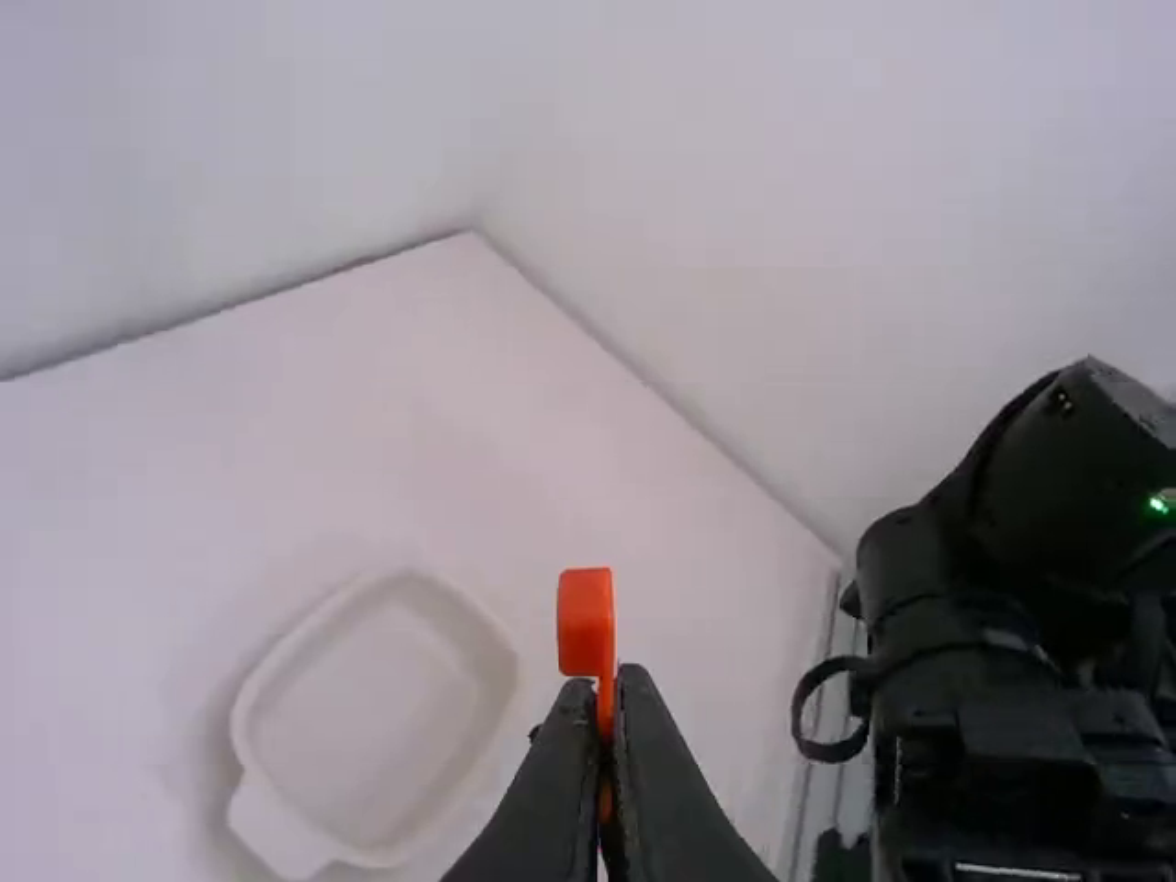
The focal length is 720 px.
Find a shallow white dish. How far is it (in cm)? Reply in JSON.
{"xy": [370, 717], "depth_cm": 47.0}
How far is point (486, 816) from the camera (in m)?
0.473
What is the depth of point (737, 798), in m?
0.609
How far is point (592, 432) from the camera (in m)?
0.843
